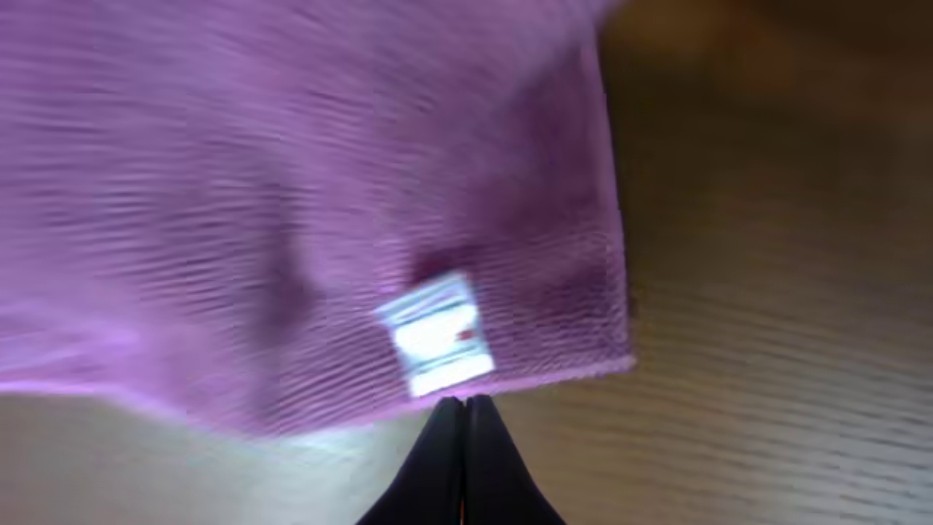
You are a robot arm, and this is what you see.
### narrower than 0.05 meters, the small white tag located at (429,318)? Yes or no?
Yes

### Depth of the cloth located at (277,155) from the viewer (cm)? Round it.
It's about 11 centimeters away.

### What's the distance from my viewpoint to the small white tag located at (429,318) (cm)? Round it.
The depth is 12 centimeters.

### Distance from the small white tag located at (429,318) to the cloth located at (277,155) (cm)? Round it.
I'd say 5 centimeters.

